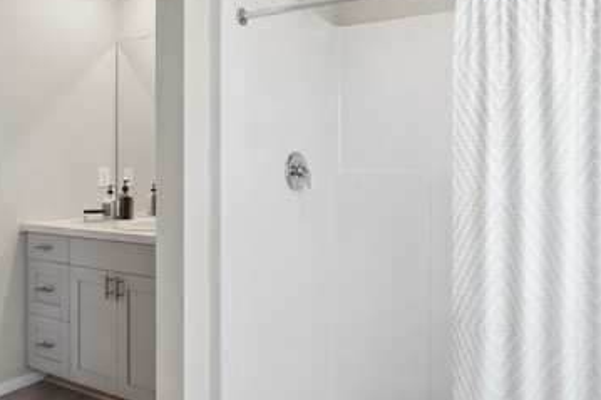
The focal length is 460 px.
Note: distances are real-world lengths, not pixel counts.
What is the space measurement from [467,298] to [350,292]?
101 cm

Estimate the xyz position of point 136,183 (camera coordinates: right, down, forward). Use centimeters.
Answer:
(-106, -12, 322)

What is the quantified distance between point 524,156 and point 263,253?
1.02 meters

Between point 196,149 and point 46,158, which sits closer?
point 196,149

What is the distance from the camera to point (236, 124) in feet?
5.23

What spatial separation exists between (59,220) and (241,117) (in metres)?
1.92

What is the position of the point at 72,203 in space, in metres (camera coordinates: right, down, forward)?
(-1.39, 0.01, 3.11)

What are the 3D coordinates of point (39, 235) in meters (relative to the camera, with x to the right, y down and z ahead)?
(-1.42, 0.18, 2.81)

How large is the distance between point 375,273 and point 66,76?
2269 millimetres

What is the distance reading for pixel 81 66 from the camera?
307 centimetres

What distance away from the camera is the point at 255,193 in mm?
1707

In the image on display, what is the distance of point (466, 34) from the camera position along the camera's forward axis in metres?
1.17

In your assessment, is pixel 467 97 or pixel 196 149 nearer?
pixel 467 97

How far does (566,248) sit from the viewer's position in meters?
1.06

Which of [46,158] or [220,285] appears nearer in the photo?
[220,285]

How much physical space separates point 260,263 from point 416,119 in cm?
90

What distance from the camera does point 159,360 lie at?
1.57 m

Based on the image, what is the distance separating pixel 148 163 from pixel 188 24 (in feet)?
6.01

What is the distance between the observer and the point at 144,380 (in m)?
2.37

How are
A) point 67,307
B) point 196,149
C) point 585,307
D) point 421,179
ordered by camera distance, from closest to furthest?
1. point 585,307
2. point 196,149
3. point 421,179
4. point 67,307

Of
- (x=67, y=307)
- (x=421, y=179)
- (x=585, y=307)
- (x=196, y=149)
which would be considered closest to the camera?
(x=585, y=307)

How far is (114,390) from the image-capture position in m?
2.48

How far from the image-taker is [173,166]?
1.50 m
